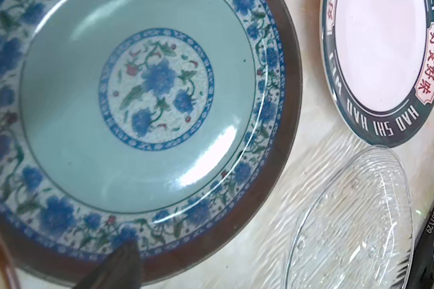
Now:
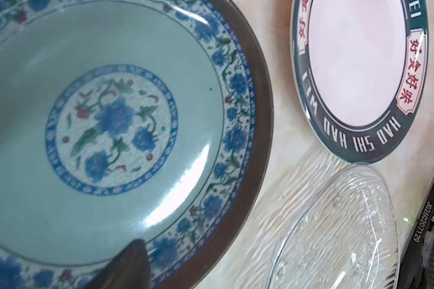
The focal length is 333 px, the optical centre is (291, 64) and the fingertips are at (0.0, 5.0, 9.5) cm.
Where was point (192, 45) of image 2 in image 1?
[229, 16]
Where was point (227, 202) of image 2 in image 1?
[256, 169]
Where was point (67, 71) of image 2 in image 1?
[120, 29]
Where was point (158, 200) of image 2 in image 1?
[194, 160]
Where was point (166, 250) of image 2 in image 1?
[200, 208]
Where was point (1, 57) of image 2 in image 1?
[65, 10]
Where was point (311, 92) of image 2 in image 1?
[336, 72]
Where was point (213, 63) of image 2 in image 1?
[248, 35]
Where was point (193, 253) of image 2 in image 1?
[223, 214]
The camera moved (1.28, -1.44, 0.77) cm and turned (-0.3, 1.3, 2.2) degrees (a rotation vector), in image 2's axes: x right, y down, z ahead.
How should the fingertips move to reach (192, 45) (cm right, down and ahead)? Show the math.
Match in image 1: (229, 16)
Lens distortion: small
With the camera's turn undone = (229, 16) rotated by (0.3, -1.3, -2.2) degrees = (219, 17)
Disparity in y = 17 − 45 = -28 px
Pixels from centre = 17 − 64 = -47 px
Depth = (focal length × move down − pixels from centre × move ahead) / disparity = (333 × (-1.44) − (-47) × 0.77) / (-28) = (-479.52 − (-36.19)) / (-28) = -443.33 / (-28) = 15.8 cm
Right of the camera = (x − centre x) × depth / focal length = (192 − 291) × 15.8 / 333 = -4.7 cm
Down from the camera = (y − centre y) × depth / focal length = (45 − 64) × 15.8 / 333 = -0.9 cm
Offset = (right, down, depth) − fingertips = (-4.7, -0.9, 15.8) − (0.0, 5.0, 9.5) = (-4.7, -5.9, 6.3) cm
Would the fingertips close on that exact spot? no
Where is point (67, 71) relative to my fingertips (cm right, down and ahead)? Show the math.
Match in image 1: (120, 29)
Lens distortion: small
With the camera's turn undone = (120, 29) rotated by (0.3, -1.3, -2.2) degrees = (109, 34)
Disparity in x = 109 − 67 = 42 px
Pixels from centre = 109 − 291 = -182 px
Depth = (focal length × move right − pixels from centre × move ahead) / disparity = (333 × 1.28 − (-182) × 0.77) / 42 = (426.24 − (-140.14)) / 42 = 566.38 / 42 = 13.5 cm
Right of the camera = (x − centre x) × depth / focal length = (67 − 291) × 13.5 / 333 = -9.1 cm
Down from the camera = (y − centre y) × depth / focal length = (71 − 64) × 13.5 / 333 = 0.3 cm
Offset = (right, down, depth) − fingertips = (-9.1, 0.3, 13.5) − (0.0, 5.0, 9.5) = (-9.1, -4.7, 4.0) cm
Would the fingertips close on that exact spot? no
